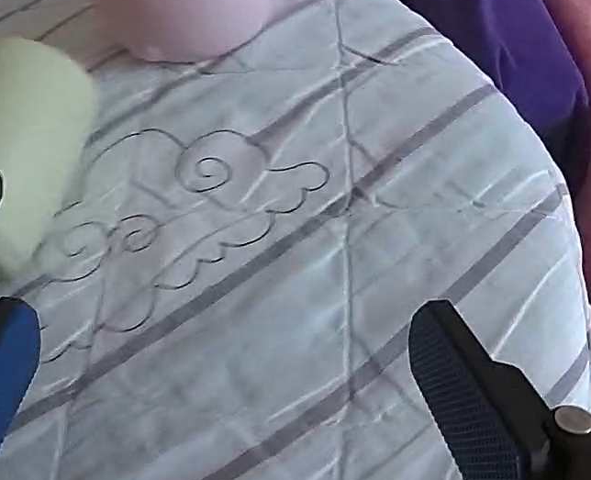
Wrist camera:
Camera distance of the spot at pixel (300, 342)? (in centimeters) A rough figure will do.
22 cm.
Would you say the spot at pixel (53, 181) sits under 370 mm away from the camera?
Yes.
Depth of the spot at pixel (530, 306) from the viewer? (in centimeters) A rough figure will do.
22 cm.
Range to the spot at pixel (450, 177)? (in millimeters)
256 mm.
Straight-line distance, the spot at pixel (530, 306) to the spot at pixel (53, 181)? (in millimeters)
217 mm.
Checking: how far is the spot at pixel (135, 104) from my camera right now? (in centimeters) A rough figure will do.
31 cm.
